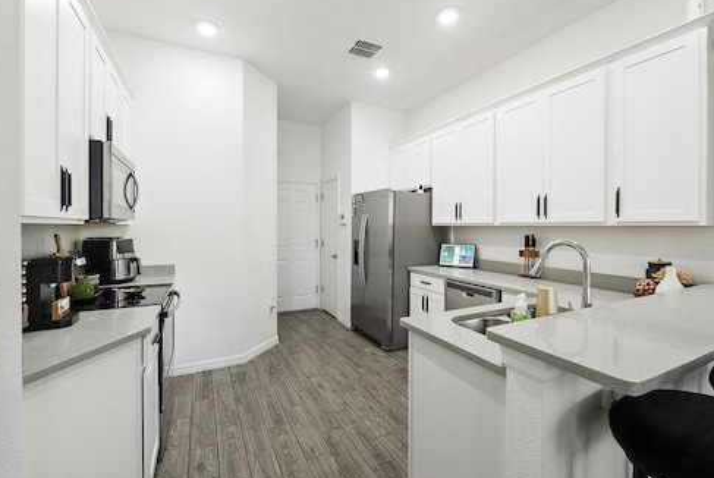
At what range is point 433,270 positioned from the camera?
3.39 meters

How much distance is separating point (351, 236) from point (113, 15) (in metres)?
3.08

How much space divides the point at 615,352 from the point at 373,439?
168 centimetres

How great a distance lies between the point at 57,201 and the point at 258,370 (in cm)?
223

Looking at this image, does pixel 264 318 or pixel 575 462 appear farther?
pixel 264 318

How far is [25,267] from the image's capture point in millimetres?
1309

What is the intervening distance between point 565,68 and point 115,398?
3.55 m

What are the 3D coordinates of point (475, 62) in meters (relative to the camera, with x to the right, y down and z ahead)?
(1.20, -1.78, 3.14)

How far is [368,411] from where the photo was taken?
2417 mm

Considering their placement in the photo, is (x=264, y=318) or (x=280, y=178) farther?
(x=280, y=178)

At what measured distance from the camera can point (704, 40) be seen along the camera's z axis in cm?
163

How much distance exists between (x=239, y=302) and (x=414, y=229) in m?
1.98

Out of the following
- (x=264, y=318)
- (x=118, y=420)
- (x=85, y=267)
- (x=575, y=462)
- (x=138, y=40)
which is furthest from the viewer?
(x=264, y=318)

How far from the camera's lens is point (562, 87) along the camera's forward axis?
7.56ft

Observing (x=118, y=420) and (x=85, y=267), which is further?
(x=85, y=267)

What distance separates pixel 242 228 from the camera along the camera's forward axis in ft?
10.6

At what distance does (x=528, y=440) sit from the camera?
91 cm

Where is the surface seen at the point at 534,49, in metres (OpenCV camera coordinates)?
(1.60, -1.71, 2.80)

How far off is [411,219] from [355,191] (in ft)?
3.19

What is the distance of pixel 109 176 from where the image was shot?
1.84 metres

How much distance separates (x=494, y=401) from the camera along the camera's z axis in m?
1.08

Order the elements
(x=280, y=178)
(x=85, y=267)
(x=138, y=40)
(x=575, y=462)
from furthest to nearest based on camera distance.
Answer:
(x=280, y=178) > (x=138, y=40) > (x=85, y=267) > (x=575, y=462)

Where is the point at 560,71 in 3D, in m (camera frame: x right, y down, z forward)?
(1.69, -1.40, 2.59)
